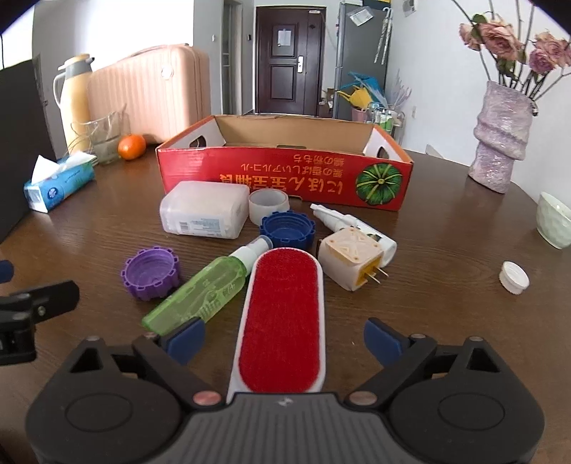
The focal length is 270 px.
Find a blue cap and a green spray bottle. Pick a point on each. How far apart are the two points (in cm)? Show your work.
Blue cap: pixel (287, 228), depth ≈ 26.2 cm
Green spray bottle: pixel (203, 285), depth ≈ 18.6 cm
Difference across the image ≈ 7.8 cm
Depth difference = 26.2 - 18.6 = 7.6 cm
Straight-line distance = sqrt(difference across the image^2 + depth difference^2) = sqrt(7.8^2 + 7.6^2) = 10.9 cm
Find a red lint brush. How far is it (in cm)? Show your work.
Location: (282, 321)
Edge pixels: (240, 321), (325, 336)
Apparent span = sqrt((325 - 240)^2 + (336 - 321)^2) = 86 px
Physical span ≈ 5.5 cm
Depth = focal length * physical span / apparent span = 270 * 5.5 / 86 = 17.3 cm
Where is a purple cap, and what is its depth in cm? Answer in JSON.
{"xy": [150, 267], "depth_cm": 21.9}
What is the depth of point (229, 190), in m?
0.270
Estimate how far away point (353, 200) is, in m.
0.323
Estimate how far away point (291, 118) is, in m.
0.461
